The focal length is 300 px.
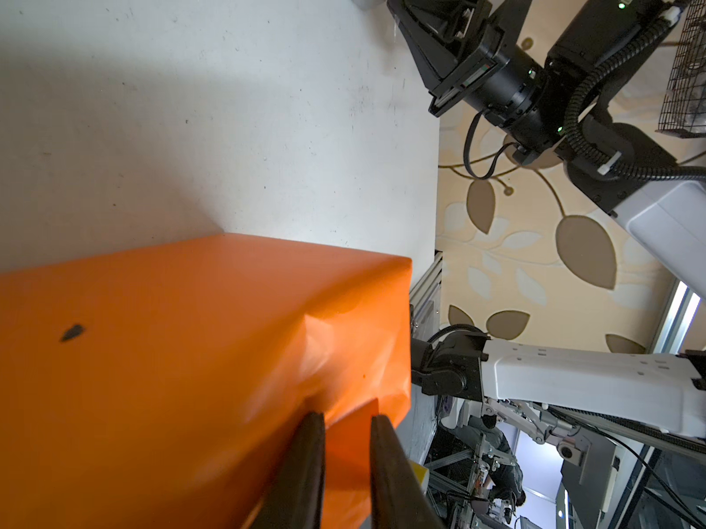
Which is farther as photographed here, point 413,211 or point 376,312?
point 413,211

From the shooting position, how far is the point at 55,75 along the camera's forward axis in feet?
0.391

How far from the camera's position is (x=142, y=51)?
143mm

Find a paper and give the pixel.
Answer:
(131, 366)

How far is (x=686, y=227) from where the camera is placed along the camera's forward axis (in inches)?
10.46

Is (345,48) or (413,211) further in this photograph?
(413,211)

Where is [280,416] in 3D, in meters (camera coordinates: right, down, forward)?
(-0.019, 0.037, 0.076)

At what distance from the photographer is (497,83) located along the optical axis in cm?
27.9

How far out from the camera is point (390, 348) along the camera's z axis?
120 mm

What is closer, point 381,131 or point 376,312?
point 376,312

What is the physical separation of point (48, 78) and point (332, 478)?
18.0 centimetres

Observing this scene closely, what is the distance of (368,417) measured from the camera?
0.346 feet

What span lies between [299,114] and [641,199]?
0.315 m

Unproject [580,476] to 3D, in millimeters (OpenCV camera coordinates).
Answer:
(553, 483, 725)

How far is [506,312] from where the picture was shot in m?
0.688

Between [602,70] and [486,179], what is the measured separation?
34.0 centimetres

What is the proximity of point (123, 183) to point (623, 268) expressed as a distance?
28.62 inches

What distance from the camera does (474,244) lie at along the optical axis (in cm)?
66.8
